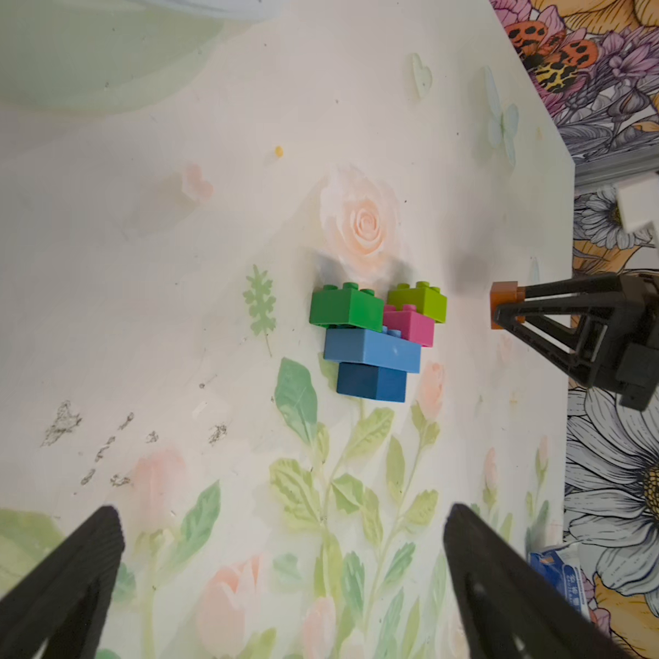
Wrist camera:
How deep is the green brick at pixel <351, 307> relative to the fingertips, in the gripper's pointing direction? Roughly is fine.
The green brick at pixel <351, 307>: 13 cm.
Which side of the fingers is the green brick at pixel <351, 307> on, and how far over? Roughly is fine.
Probably 4 cm right.
